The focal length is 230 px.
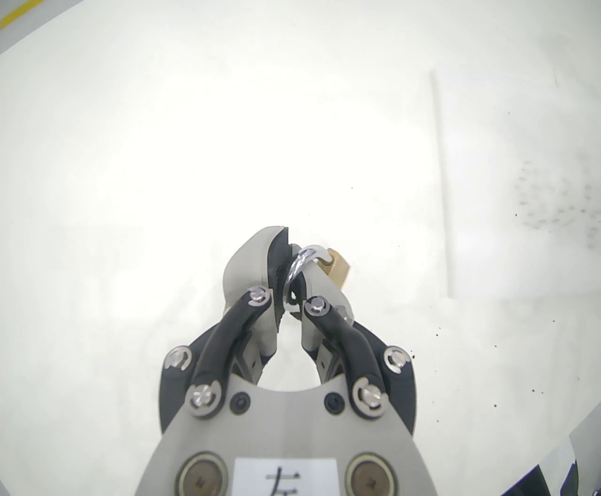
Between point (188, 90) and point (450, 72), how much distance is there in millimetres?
224

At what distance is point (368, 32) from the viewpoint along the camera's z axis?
0.600ft

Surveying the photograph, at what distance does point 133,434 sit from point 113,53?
0.310 metres

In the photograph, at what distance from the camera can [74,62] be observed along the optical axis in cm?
17.2

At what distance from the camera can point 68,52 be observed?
0.566ft

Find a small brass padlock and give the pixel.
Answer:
(339,268)

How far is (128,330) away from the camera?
0.163 meters

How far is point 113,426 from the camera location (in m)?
0.159

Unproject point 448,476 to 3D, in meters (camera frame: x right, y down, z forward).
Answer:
(0.133, 0.195, 0.170)

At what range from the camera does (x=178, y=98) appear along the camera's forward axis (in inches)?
6.86

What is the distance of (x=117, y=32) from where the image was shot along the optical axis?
175 mm

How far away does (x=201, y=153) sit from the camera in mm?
173

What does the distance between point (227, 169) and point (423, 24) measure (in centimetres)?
22.2

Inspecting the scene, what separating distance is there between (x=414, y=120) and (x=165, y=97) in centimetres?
20.4

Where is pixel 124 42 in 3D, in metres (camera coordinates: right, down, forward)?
(-0.144, -0.177, 0.175)
